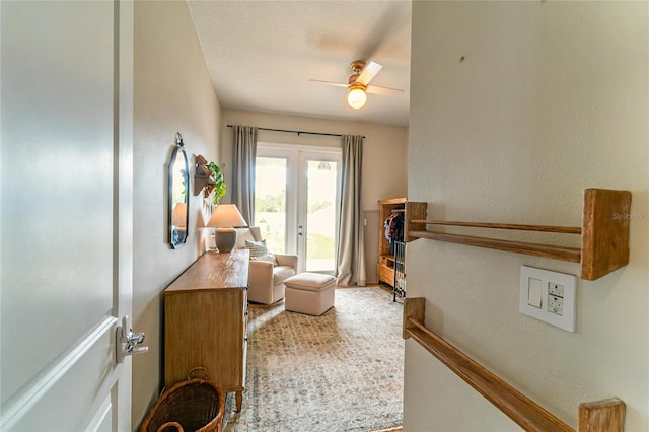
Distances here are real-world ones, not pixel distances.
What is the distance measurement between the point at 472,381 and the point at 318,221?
4044 millimetres

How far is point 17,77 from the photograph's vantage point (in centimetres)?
40

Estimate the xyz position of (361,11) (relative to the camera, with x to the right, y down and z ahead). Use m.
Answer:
(0.28, -1.57, 2.11)

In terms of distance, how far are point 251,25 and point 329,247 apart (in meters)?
3.37

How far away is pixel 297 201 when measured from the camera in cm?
462

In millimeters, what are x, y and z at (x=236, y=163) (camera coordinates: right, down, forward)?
(-1360, -810, 4250)

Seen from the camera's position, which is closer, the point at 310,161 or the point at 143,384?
the point at 143,384

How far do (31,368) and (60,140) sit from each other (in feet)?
1.22

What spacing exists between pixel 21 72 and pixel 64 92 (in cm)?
10

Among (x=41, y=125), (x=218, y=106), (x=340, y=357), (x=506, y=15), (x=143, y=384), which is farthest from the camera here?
(x=218, y=106)

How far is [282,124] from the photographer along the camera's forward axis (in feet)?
14.8

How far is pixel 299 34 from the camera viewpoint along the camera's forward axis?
2420 mm

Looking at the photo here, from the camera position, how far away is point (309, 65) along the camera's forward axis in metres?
2.95

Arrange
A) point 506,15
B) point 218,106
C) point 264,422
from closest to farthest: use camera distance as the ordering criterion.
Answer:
point 506,15 → point 264,422 → point 218,106

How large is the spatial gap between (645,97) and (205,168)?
2712 millimetres

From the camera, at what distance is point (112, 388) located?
712 mm

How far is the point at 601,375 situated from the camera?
52cm

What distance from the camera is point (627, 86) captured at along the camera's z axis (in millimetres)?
492

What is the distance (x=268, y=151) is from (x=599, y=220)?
4.41 meters

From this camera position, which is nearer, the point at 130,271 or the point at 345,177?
the point at 130,271

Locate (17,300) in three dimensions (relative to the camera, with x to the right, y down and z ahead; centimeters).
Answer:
(-44, 12, 39)

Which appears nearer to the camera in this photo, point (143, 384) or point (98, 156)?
point (98, 156)

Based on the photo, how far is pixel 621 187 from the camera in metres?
0.50
